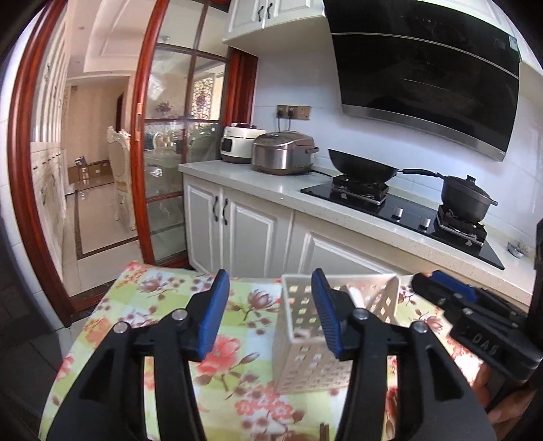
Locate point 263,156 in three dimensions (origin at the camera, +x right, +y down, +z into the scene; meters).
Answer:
(-0.032, -0.317, 0.966)

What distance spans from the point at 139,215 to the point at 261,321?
113.3 centimetres

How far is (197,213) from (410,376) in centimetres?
118.3

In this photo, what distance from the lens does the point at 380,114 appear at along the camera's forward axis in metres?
0.82

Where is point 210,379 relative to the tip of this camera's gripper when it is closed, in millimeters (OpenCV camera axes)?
(-79, 173, 82)

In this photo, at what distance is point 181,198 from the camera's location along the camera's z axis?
138.4 centimetres

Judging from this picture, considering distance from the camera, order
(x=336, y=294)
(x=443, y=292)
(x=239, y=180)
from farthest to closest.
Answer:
(x=239, y=180), (x=443, y=292), (x=336, y=294)

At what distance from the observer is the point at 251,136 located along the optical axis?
1148 mm

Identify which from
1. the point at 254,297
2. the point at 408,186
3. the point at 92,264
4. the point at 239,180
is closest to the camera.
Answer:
the point at 254,297

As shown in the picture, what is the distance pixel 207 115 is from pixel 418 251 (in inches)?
57.78

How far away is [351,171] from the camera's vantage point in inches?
29.22

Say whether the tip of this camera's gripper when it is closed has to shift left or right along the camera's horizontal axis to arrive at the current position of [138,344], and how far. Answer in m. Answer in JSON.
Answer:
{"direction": "left", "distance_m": 0.054}

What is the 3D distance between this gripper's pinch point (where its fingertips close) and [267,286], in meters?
0.29

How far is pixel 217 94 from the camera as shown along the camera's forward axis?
1.29m

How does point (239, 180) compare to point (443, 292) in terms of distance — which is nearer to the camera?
point (443, 292)

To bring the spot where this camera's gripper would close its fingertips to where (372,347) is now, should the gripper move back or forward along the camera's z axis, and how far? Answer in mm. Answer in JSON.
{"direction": "back", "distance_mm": 69}

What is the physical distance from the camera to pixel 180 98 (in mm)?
1087

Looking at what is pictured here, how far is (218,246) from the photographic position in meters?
1.08

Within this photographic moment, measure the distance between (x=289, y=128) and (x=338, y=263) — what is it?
3.173 feet

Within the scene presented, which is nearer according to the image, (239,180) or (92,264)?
(239,180)

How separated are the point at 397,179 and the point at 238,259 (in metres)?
0.93

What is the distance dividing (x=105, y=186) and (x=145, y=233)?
342.4cm

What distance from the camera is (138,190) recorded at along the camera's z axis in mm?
1051

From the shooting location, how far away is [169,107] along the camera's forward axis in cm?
105.6

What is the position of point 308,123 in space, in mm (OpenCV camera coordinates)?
(232, -609, 1175)

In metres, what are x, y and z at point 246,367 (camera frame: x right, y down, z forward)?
(-0.034, 0.200, 0.239)

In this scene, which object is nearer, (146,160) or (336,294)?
(336,294)
